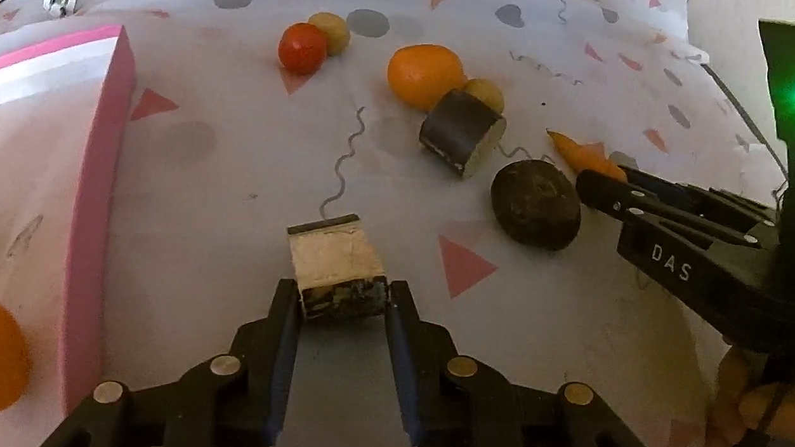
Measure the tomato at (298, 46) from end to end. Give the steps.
Real size ~ 2.6 cm
Opposite edges: (281, 38), (324, 59)
Size in pixels = sqrt((324 - 281)**2 + (59 - 38)**2) = 48 px
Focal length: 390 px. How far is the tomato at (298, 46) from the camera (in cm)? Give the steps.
Depth = focal length * real size / size in pixels = 390 * 2.6 / 48 = 21.1 cm
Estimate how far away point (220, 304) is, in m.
0.123
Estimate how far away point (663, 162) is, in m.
0.208
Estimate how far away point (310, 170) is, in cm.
16.6
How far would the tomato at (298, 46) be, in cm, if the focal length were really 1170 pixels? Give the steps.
Depth = focal length * real size / size in pixels = 1170 * 2.6 / 48 = 63.4 cm
